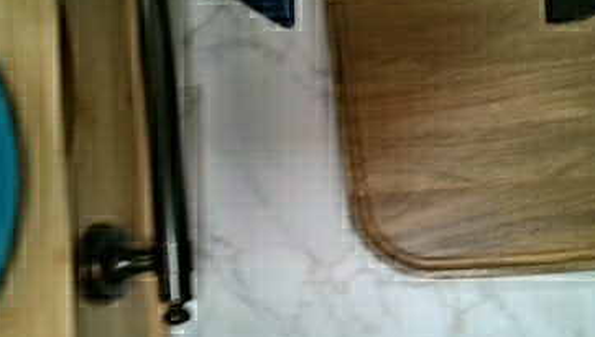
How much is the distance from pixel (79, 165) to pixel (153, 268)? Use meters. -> 0.077
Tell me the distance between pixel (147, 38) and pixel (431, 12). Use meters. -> 0.205
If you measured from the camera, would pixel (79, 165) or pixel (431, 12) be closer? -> pixel (79, 165)
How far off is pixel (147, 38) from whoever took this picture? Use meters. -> 0.327
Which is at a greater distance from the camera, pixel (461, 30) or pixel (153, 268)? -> pixel (461, 30)
